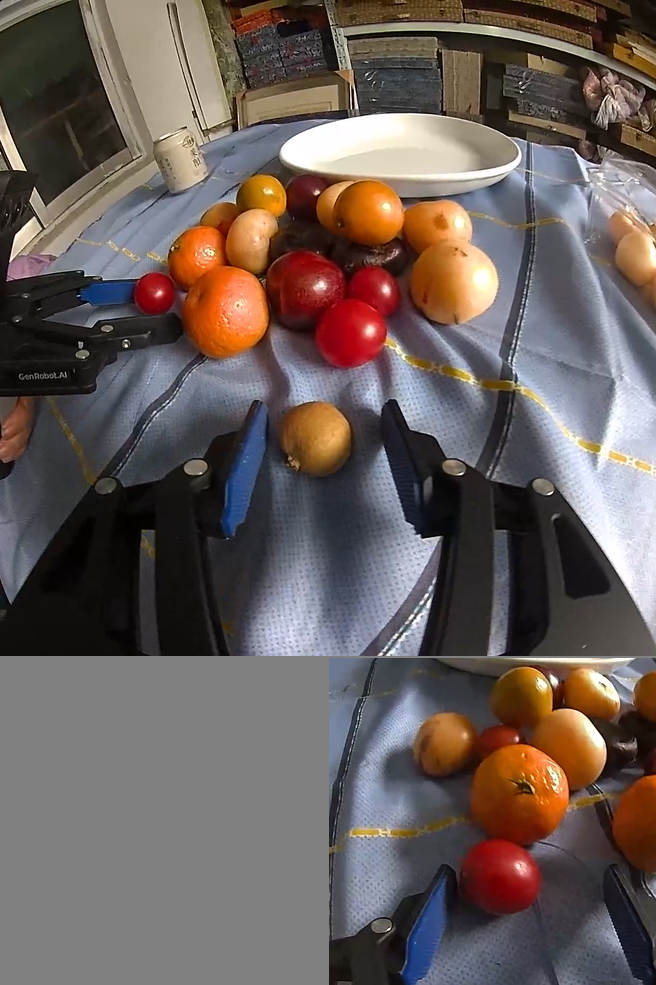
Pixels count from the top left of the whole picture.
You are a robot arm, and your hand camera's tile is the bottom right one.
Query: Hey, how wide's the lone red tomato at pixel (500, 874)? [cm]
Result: 3.3
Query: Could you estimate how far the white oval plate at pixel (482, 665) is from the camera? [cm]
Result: 20.7
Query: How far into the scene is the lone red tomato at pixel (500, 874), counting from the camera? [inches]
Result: 4.1
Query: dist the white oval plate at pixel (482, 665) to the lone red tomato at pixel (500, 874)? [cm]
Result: 16.9
